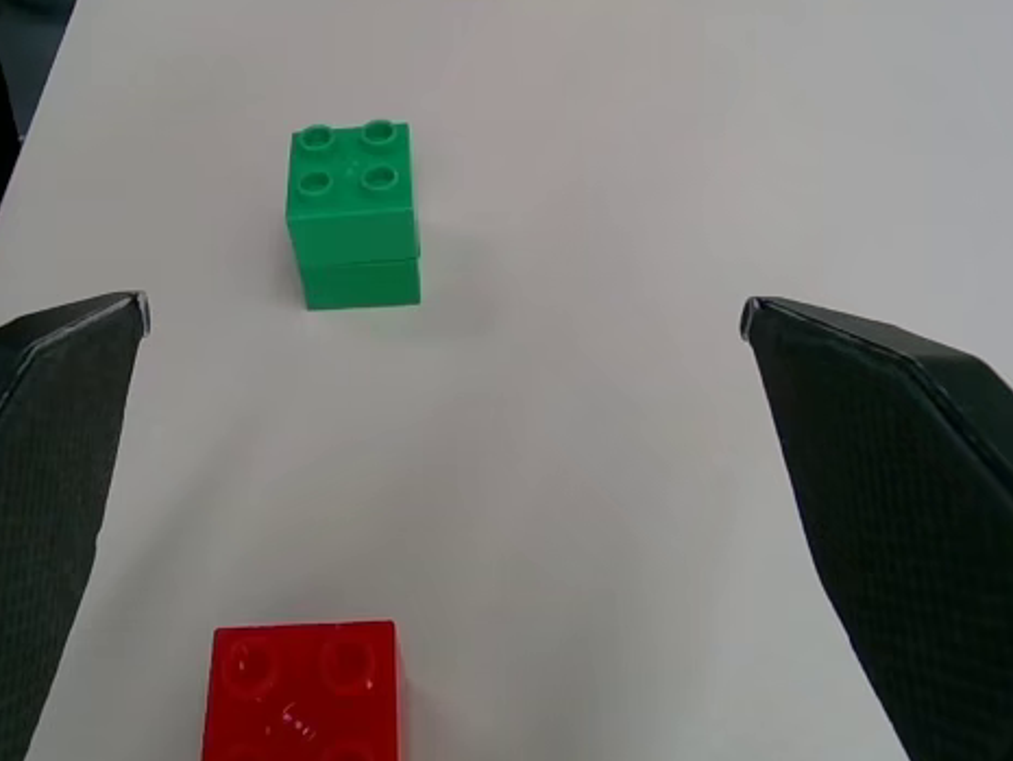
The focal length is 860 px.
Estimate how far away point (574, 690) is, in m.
0.154
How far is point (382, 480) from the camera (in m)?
0.188
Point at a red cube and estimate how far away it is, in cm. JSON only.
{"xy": [301, 696], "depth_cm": 13.1}
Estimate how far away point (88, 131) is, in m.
0.277
